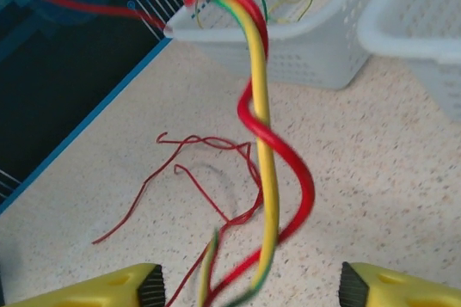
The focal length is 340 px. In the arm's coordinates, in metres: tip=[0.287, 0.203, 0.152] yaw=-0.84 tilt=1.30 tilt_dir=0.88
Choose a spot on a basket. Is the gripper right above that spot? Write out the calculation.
Basket: pixel (445, 13)
Spot straight below the gripper: below the image
Gap right in the image ≈ 0.124 m
Gap up in the image ≈ 0.211 m
Image right, in the arm's axes = (cos(yaw), sin(yaw)) = (cos(-0.84), sin(-0.84)) = (0.667, -0.745)
Image up, in the arm's axes = (-sin(yaw), cos(yaw)) = (0.745, 0.667)
Move = gap right · image right + gap up · image up = 0.124 · (0.667, -0.745) + 0.211 · (0.745, 0.667) = (0.240, 0.048) m
New position = tip + move = (0.287, 0.203) + (0.240, 0.048) = (0.527, 0.251) m
Length of the move = √(0.240² + 0.048²) = 0.245 m
Lined up (within 0.02 m)? 0.245 ≥ 0.02, so no
